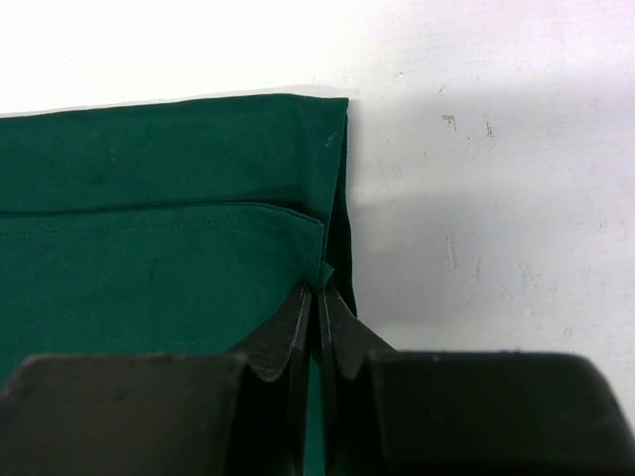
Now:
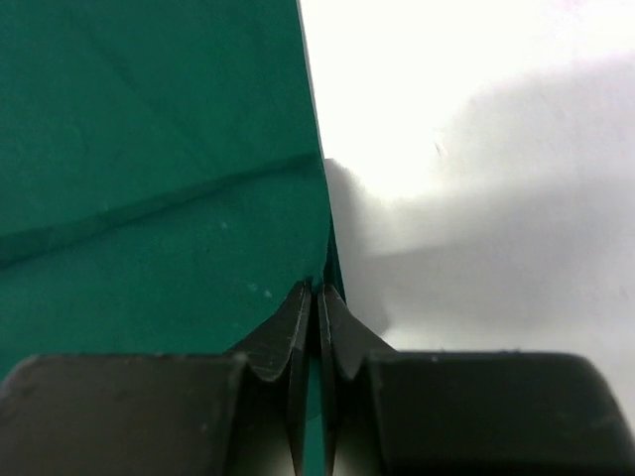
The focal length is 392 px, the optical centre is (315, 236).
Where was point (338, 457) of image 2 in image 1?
on the gripper
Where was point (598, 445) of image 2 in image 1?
on the gripper
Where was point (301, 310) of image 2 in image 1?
on the gripper
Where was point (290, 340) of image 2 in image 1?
on the gripper
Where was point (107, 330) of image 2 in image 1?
out of view
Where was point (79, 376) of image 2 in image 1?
on the gripper
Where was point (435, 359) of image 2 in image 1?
on the gripper
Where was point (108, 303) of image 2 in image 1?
out of view
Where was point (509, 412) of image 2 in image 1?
on the gripper
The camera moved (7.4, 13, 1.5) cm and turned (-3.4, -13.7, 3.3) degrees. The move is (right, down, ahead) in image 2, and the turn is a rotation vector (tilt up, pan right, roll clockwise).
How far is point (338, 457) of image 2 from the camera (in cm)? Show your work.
Match in image 1: it moves with the camera, so can't triangulate
Estimated depth ≈ 6.7 cm
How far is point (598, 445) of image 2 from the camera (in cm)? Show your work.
Match in image 1: it moves with the camera, so can't triangulate
Estimated depth ≈ 2.9 cm
